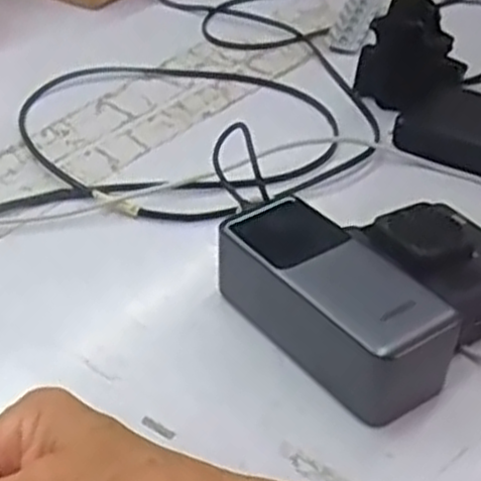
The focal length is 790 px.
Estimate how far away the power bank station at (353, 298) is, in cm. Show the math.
Opposite edges: (227, 220), (440, 391)
Real size: about 14.0 cm
Apparent size = sqrt((440 - 227)^2 + (391 - 220)^2) = 273 px
Depth = focal length * real size / apparent size = 790 * 14.0 / 273 = 40.5 cm
